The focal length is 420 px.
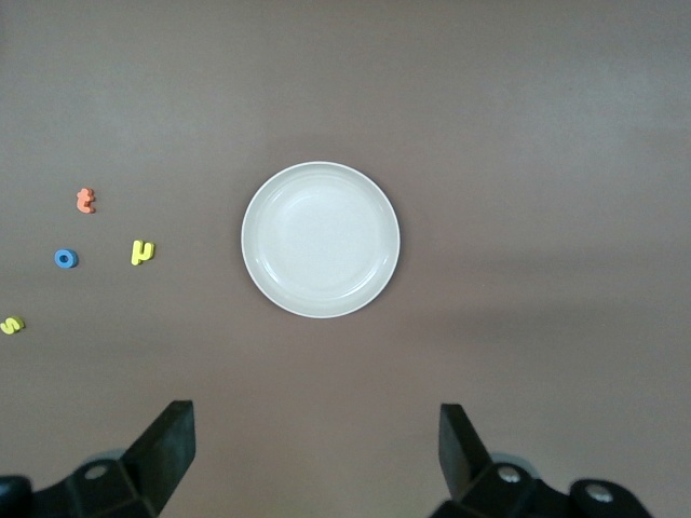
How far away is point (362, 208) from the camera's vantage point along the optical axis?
20.91 inches

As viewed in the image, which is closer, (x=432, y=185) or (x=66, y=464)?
(x=432, y=185)

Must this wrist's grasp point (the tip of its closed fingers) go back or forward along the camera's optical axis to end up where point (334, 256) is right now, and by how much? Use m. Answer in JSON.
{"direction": "forward", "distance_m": 0.381}

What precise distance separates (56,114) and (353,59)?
0.375 meters

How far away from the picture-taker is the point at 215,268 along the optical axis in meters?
0.555

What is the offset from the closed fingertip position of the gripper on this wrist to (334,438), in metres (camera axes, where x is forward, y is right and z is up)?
(0.438, -0.010, -0.198)

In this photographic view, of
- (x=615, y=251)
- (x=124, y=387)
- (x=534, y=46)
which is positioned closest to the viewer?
(x=534, y=46)

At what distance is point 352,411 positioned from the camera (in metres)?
0.593

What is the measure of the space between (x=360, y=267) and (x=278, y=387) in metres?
0.210

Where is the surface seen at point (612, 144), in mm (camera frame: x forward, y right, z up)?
(522, 333, 147)

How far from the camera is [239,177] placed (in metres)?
0.531

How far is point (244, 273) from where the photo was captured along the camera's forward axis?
1.826 feet

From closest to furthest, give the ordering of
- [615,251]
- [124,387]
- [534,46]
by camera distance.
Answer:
[534,46] < [615,251] < [124,387]

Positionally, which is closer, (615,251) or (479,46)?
(479,46)

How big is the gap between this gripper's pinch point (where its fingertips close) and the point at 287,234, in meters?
0.392

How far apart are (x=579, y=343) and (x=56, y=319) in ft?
2.361

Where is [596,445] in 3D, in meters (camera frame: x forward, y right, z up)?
(0.598, 0.359, -0.267)

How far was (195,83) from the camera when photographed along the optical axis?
0.509m

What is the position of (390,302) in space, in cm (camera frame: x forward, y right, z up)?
(56.2, 5.6, -5.6)

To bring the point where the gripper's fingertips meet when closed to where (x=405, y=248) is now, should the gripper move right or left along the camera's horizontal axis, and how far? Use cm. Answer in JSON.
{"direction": "right", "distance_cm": 8.5}

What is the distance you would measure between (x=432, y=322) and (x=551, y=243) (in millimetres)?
187

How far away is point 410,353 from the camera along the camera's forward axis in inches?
22.65

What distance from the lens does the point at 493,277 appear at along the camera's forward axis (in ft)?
1.818

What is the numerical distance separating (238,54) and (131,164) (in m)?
0.193

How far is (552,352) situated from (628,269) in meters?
0.149

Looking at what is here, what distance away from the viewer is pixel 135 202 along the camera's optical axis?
53.8cm

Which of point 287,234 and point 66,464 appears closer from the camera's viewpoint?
point 287,234
